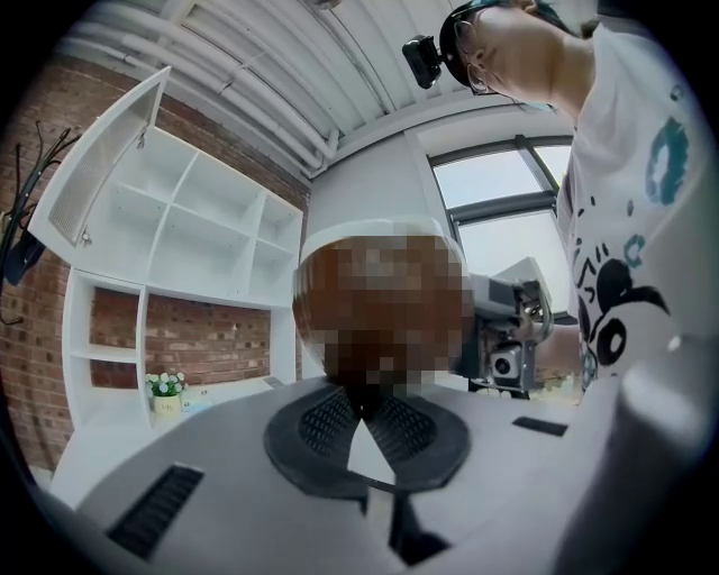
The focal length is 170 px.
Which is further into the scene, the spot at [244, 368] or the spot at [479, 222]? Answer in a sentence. Of the spot at [244, 368] and the spot at [479, 222], the one with the larger depth is the spot at [479, 222].
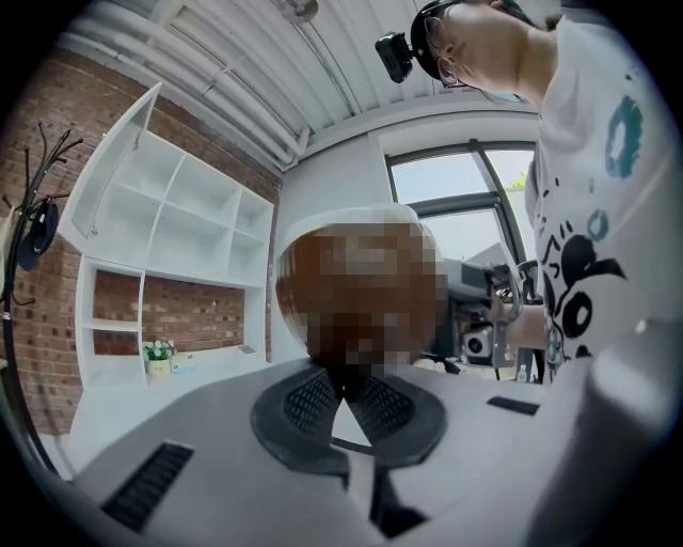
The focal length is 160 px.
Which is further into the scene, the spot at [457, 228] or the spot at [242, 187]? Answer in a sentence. Of the spot at [457, 228] and the spot at [242, 187], the one with the larger depth is the spot at [457, 228].
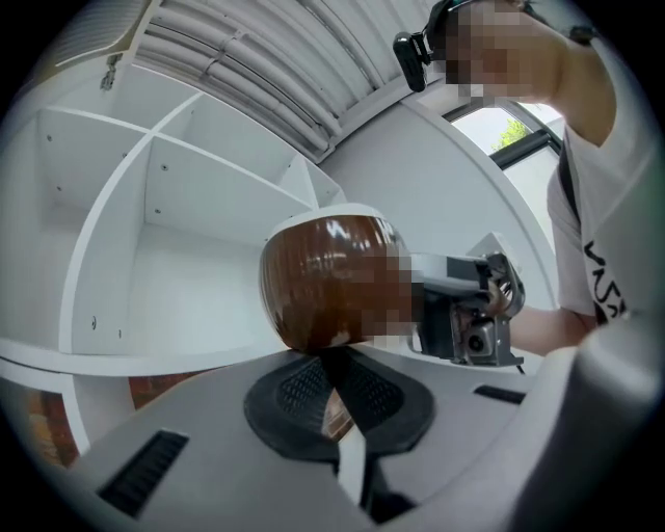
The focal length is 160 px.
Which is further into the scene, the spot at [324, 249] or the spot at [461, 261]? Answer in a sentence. Of the spot at [324, 249] and the spot at [461, 261], the one with the larger depth is the spot at [461, 261].
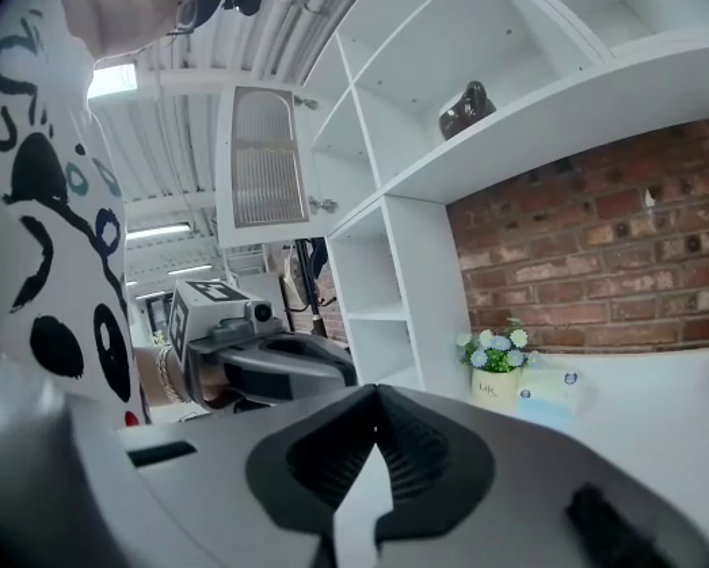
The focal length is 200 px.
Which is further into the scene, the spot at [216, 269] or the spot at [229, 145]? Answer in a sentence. Of the spot at [216, 269] and the spot at [229, 145], the one with the larger depth is the spot at [216, 269].
